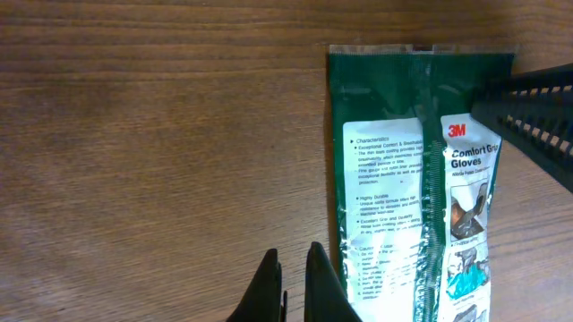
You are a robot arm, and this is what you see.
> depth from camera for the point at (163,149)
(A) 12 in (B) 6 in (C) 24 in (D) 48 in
B
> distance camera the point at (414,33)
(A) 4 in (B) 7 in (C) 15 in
B
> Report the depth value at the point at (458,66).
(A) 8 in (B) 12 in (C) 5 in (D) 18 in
A
